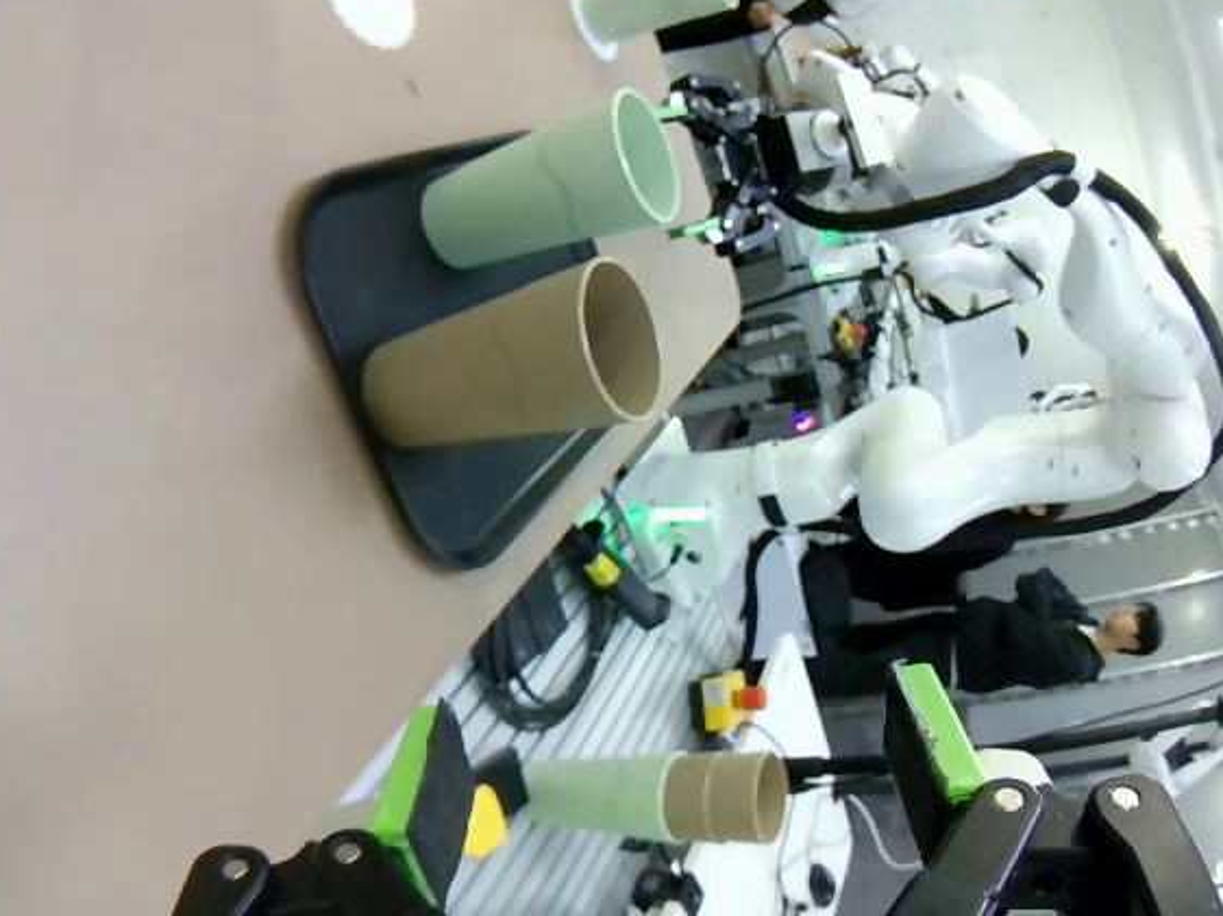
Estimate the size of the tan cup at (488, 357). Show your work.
Real size ≈ 16.5 cm
Edge pixels: (363, 376), (656, 334)
Size in pixels = √((656 - 363)² + (376 - 334)²) = 296 px
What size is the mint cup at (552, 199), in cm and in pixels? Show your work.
Real size ≈ 16.5 cm
Edge pixels: (437, 254), (669, 144)
Size in pixels = √((669 - 437)² + (254 - 144)²) = 257 px
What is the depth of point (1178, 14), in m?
2.819
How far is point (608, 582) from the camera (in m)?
0.869
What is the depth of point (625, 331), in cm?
41.5
